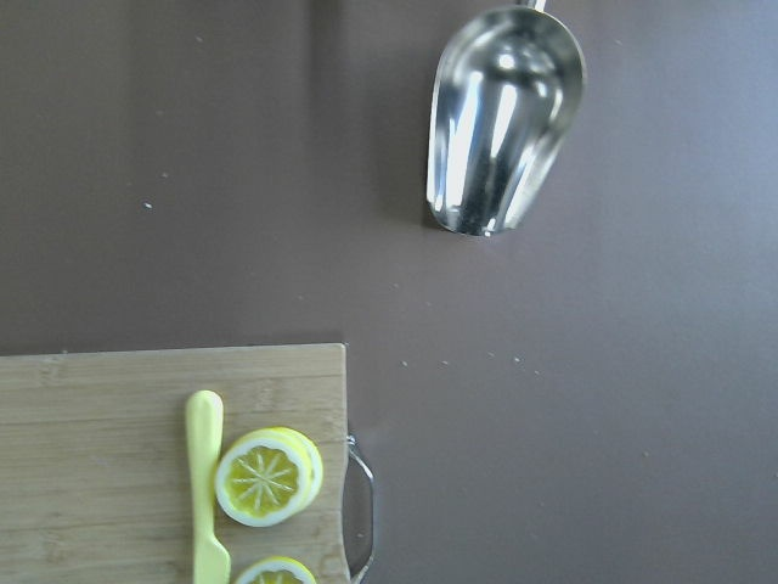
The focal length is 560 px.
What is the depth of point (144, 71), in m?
0.380
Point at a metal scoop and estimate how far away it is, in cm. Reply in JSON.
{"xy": [508, 79], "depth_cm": 38.4}
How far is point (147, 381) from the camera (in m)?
0.363
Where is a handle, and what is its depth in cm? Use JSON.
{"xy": [203, 406], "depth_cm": 35.7}
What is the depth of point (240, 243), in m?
0.386
